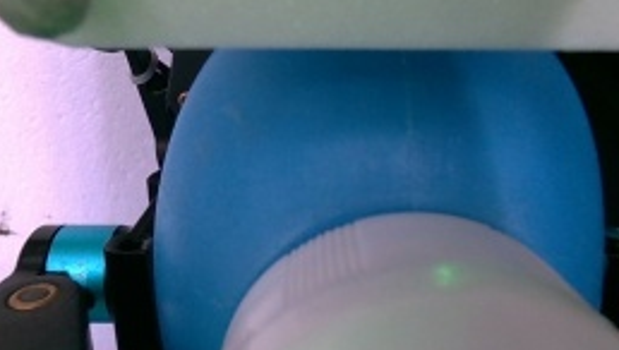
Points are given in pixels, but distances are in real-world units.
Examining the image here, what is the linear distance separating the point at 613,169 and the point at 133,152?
293mm

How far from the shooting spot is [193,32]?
0.050 m

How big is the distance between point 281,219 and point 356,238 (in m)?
0.012

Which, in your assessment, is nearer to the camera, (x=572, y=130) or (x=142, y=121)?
(x=572, y=130)

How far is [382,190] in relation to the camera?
7.9 cm

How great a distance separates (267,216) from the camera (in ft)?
0.267

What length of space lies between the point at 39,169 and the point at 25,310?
0.626 ft

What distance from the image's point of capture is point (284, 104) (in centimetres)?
8.4

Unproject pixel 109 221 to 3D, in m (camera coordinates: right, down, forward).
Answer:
(-0.100, 0.023, 0.258)

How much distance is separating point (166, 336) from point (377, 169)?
49mm

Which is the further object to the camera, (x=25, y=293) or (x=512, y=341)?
(x=25, y=293)

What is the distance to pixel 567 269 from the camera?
0.086 meters

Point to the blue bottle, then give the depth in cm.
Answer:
[368,161], 8.0 cm

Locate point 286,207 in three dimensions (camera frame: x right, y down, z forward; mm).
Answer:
(-4, 5, 81)

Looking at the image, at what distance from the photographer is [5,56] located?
0.235m

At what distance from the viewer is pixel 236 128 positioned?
0.086 m

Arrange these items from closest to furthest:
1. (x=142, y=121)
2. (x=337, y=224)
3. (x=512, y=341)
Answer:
(x=512, y=341) → (x=337, y=224) → (x=142, y=121)

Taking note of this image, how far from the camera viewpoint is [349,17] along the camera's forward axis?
49 millimetres
